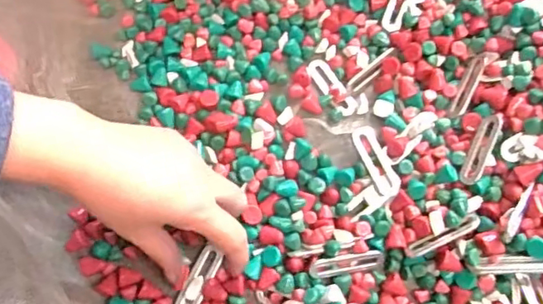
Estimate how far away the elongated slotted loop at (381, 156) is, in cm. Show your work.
Endpoints: (359, 127), (394, 194)
Actual span ≈ 5.6 cm
Span in pixels = √((394 - 359)² + (194 - 127)²) = 76 px
Focal length ≈ 570 px
Depth = focal length × actual span / span in pixels = 570 × 5.6 / 76 = 42.0 cm
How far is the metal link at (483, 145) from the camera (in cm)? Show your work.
Endpoints: (497, 113), (465, 184)
Actual span ≈ 5.6 cm
Span in pixels = √((497 - 465)² + (184 - 113)²) = 78 px
Depth = focal length × actual span / span in pixels = 570 × 5.6 / 78 = 40.9 cm
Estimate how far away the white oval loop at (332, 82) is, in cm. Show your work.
Endpoints: (310, 61), (352, 114)
Actual span ≈ 5.3 cm
Span in pixels = √((352 - 310)² + (114 - 61)²) = 68 px
Depth = focal length × actual span / span in pixels = 570 × 5.3 / 68 = 44.4 cm
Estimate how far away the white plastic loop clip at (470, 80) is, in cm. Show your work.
Endpoints: (490, 51), (449, 117)
Actual span ≈ 5.8 cm
Span in pixels = √((490 - 449)² + (117 - 51)²) = 78 px
Depth = focal length × actual span / span in pixels = 570 × 5.8 / 78 = 42.4 cm
